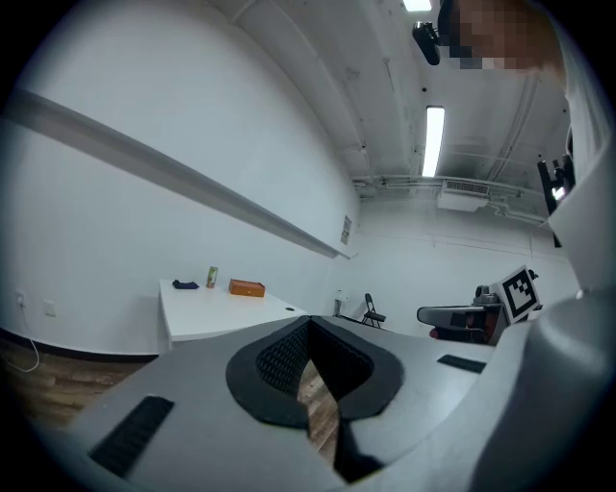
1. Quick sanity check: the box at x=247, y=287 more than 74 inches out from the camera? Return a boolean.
False
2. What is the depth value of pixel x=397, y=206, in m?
I'd estimate 3.032 metres.
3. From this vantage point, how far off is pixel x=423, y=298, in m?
2.326 metres from the camera.
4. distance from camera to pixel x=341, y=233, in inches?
It's about 105.3 inches away.
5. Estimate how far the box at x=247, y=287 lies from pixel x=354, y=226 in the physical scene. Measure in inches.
They're about 111.3 inches apart.
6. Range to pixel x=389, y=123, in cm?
It's about 159.0 centimetres away.
